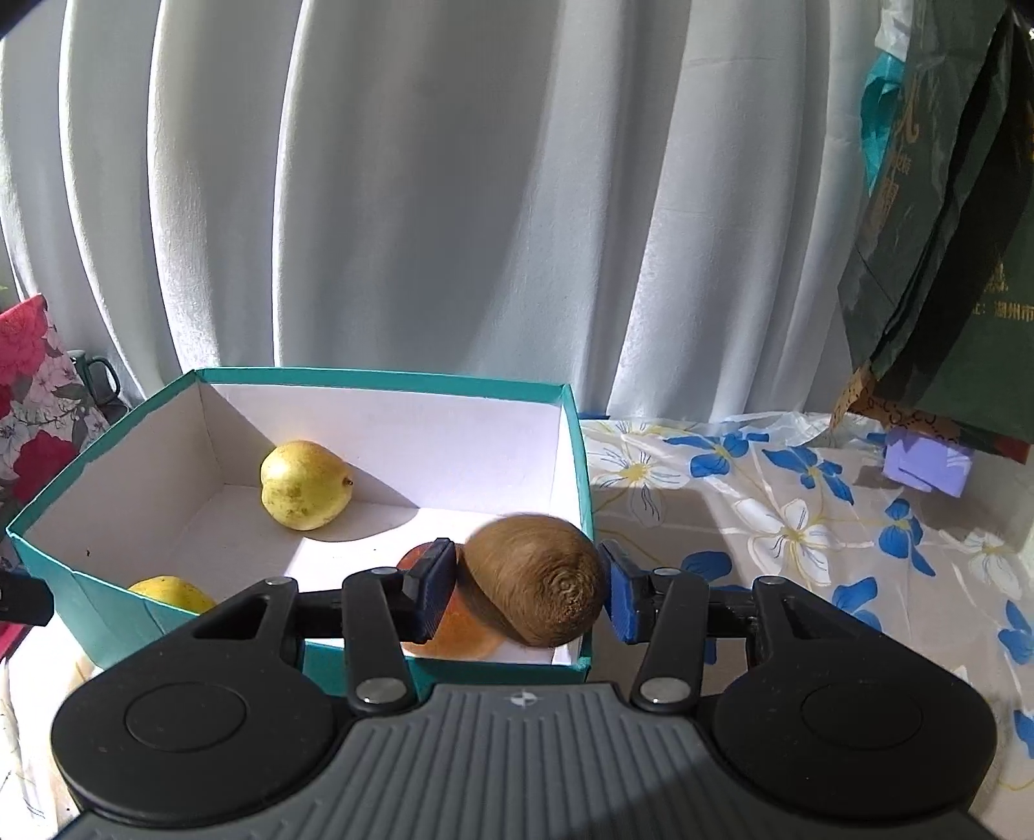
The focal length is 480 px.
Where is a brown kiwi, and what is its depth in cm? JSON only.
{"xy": [534, 579], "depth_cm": 11.2}
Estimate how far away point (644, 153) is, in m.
0.369
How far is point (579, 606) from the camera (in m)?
0.112
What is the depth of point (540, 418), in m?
0.312
